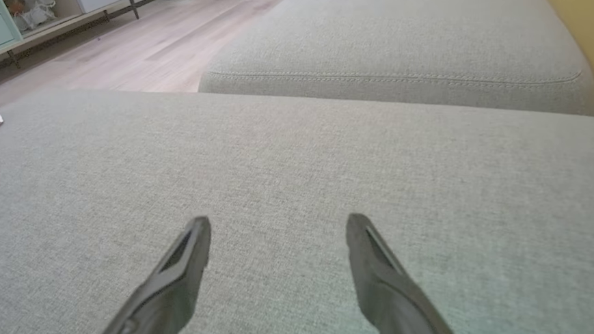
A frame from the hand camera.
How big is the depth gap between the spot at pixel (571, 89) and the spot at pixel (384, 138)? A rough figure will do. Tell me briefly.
Around 6 inches deeper.

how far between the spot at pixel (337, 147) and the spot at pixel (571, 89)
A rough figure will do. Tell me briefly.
Best guess: 14 inches.

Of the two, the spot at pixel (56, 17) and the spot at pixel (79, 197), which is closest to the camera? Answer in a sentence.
The spot at pixel (79, 197) is nearer the lens.

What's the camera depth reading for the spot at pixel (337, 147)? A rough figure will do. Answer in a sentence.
I'd say 9 inches.

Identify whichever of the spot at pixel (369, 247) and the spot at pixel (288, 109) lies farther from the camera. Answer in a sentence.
The spot at pixel (288, 109) lies farther out.

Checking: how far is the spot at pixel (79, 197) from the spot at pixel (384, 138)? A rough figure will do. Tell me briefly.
Around 9 inches, point to point.

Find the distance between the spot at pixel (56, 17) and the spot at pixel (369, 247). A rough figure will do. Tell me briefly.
About 115 inches.

